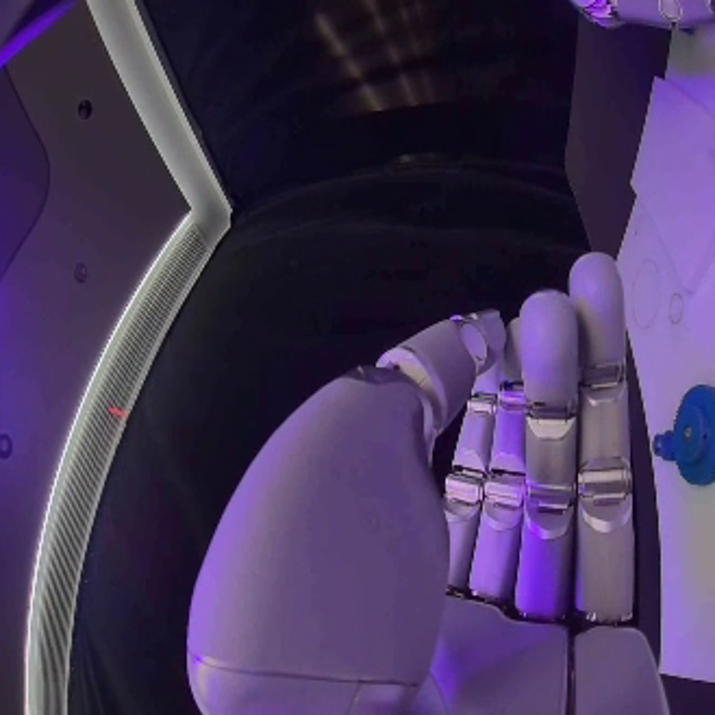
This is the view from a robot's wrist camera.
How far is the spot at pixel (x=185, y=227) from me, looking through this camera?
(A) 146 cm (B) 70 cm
A
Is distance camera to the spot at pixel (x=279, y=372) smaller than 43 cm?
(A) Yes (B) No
B
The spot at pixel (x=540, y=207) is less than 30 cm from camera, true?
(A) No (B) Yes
A
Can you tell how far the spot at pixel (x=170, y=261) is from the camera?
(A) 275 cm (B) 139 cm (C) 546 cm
B
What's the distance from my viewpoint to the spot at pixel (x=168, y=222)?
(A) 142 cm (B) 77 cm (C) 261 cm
A
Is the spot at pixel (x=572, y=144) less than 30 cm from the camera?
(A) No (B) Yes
A
